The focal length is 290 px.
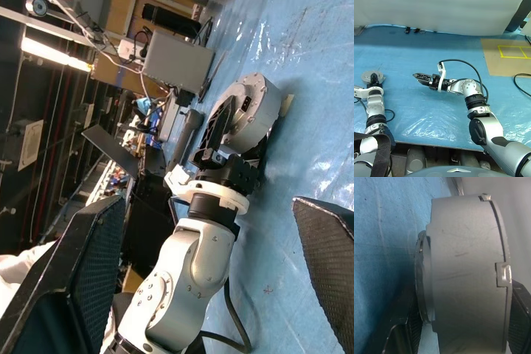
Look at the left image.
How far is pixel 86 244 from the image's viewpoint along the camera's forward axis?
0.226ft

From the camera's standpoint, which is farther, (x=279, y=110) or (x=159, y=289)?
(x=279, y=110)

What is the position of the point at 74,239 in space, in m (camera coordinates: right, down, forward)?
(-0.025, 0.015, 0.071)

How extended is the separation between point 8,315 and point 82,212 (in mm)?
31

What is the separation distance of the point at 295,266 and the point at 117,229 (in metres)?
0.165

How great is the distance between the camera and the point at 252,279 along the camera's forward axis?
0.258 m

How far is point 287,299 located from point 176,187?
0.495 ft

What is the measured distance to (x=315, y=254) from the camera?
3.40 inches

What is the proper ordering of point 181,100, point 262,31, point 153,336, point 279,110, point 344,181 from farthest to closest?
point 181,100, point 262,31, point 279,110, point 153,336, point 344,181

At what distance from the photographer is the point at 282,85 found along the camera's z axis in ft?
1.040

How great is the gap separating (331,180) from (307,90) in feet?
0.343

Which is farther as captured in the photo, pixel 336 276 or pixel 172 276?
pixel 172 276

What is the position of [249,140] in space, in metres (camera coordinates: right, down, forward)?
(0.075, -0.037, 0.297)

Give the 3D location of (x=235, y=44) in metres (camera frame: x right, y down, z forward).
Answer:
(0.120, -0.275, 0.596)

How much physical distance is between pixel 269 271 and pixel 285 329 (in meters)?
0.047

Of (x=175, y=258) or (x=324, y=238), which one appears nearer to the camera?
(x=324, y=238)

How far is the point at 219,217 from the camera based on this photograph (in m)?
0.265

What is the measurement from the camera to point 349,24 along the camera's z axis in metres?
0.230

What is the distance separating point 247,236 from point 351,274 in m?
0.228

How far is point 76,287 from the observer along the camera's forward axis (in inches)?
2.48

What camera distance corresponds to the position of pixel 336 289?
0.075 metres

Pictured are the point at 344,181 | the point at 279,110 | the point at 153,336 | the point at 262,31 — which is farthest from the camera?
the point at 262,31

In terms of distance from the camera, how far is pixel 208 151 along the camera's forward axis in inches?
10.92
